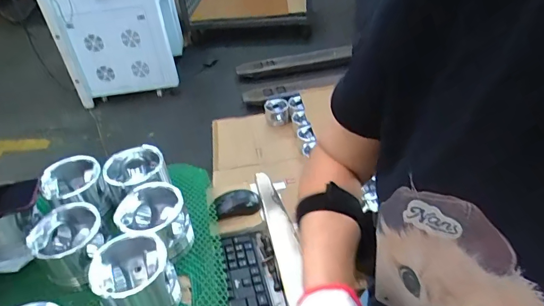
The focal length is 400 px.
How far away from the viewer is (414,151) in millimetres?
266

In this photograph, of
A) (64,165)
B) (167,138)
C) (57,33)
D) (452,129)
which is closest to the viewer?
(452,129)

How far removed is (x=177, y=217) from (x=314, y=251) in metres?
0.383

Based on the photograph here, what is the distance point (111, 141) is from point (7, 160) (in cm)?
52.2

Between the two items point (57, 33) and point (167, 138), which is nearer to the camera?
point (57, 33)

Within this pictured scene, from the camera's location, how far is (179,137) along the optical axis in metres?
2.441

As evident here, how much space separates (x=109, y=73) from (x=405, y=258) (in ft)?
8.051

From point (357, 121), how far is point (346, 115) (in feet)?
0.037

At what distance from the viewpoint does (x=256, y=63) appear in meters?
2.764

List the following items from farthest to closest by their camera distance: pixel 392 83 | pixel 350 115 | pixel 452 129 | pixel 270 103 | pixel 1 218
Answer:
pixel 270 103 → pixel 1 218 → pixel 350 115 → pixel 392 83 → pixel 452 129

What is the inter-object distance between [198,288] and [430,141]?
513 mm

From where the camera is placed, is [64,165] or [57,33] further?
[57,33]

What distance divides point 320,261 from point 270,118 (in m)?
1.540

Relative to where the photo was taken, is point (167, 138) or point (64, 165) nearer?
point (64, 165)

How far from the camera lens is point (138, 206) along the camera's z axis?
691 mm

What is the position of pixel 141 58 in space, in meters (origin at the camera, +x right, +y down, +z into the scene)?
(-0.799, -0.579, 2.413)

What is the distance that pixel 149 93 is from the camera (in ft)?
8.472

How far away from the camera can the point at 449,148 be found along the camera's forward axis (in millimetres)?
240

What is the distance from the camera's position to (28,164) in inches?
81.39

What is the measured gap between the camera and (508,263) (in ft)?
0.716

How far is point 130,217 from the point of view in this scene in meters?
0.675

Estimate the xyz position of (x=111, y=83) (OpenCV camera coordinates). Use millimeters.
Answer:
(-989, -427, 2434)

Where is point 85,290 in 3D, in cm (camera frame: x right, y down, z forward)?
(-30.9, 22.8, 65.7)
